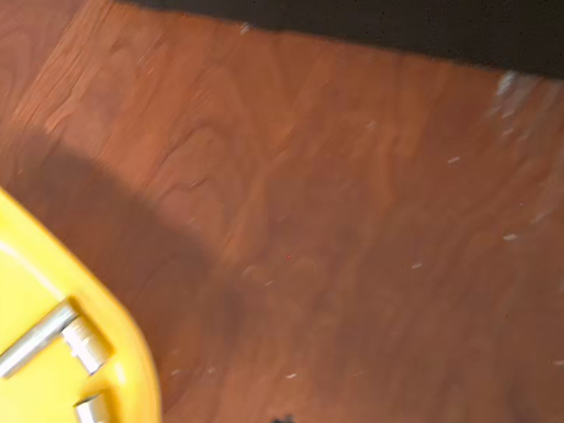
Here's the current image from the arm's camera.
Of the point at (516,128) and the point at (530,408), the one with the larger depth is the point at (516,128).
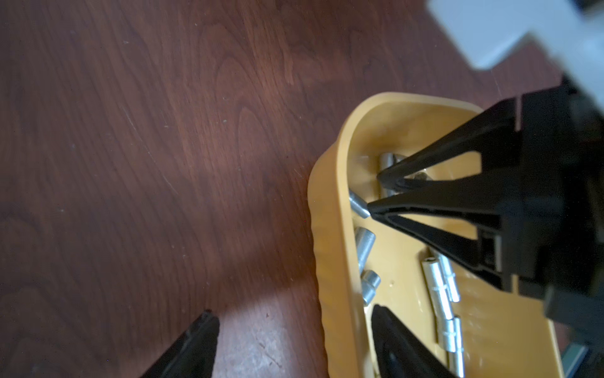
Of the point at (287,25) and the point at (148,278), the one with the larger depth is the point at (287,25).
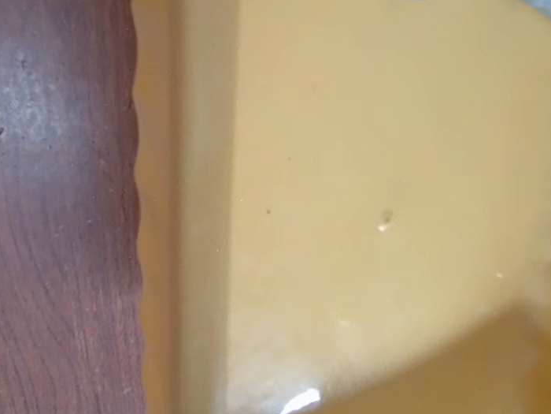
Of the point at (257,397) and the point at (2,393), the one with the larger depth is the point at (2,393).
